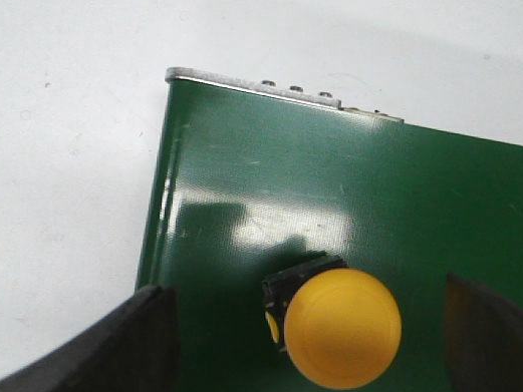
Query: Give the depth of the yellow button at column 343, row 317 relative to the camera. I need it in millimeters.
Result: 160
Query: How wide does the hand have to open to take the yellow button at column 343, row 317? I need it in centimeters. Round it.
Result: 4
